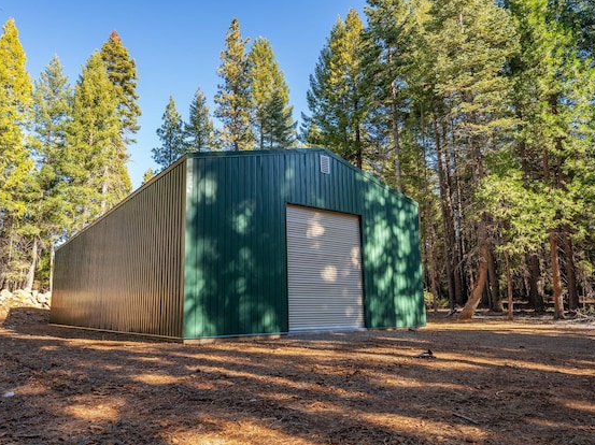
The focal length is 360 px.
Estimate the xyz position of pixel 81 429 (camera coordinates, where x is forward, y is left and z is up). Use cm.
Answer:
(228, 143, -137)

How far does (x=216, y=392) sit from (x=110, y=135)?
23.4 m

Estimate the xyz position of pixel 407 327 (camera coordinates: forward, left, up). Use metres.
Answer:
(11.12, -3.32, -3.20)

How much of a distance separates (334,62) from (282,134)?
18.4 feet

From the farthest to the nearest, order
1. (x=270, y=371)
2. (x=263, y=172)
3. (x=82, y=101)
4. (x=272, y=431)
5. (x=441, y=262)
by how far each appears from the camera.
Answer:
(x=441, y=262), (x=82, y=101), (x=263, y=172), (x=270, y=371), (x=272, y=431)

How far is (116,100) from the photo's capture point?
23.9 meters

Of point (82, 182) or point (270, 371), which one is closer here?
point (270, 371)

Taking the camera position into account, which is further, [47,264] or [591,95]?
[47,264]

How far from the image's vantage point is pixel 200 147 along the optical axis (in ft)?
95.7

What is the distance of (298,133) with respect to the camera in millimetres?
25919

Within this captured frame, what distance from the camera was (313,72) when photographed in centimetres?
2528

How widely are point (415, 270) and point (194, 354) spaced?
827cm

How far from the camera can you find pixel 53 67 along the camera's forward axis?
2487cm

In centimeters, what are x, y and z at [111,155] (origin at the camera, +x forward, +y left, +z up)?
(2291, 1193, 429)

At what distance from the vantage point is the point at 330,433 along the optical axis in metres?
2.41

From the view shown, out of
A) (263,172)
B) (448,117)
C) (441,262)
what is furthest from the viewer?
(441,262)

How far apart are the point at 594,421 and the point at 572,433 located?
1.48 ft

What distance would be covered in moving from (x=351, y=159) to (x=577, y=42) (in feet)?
35.4

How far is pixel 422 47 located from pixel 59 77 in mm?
23559

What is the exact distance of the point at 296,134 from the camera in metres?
26.9

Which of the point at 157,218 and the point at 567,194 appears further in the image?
the point at 567,194

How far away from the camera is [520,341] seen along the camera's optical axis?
25.4ft

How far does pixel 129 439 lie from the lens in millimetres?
2182
